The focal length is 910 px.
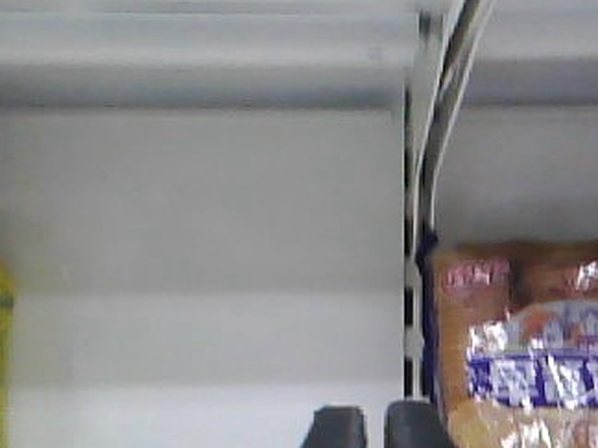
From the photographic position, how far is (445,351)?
21.60 inches

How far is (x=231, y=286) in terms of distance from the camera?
0.632m

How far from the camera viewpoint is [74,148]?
2.113ft

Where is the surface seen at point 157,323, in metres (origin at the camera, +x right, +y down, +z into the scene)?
(-0.096, 0.069, 0.632)

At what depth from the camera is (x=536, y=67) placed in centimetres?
54.9

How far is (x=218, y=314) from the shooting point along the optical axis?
63.1cm

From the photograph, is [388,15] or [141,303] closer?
[388,15]

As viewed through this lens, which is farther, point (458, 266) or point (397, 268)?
point (397, 268)

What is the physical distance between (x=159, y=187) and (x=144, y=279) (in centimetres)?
6.5

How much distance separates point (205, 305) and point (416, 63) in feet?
0.744

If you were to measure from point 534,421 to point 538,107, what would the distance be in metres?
0.216

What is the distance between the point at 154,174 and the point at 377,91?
0.543 feet

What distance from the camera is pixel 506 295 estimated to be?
1.787 feet

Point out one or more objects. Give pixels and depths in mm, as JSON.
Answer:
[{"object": "bagged snack", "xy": [591, 382], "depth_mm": 520}, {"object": "shelf divider", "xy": [427, 200], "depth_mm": 592}]

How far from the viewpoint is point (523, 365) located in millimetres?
527

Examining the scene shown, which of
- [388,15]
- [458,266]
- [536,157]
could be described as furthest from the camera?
[536,157]

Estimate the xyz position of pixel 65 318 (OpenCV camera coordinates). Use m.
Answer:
(-0.158, 0.065, 0.632)

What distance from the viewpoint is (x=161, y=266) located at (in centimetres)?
63.5
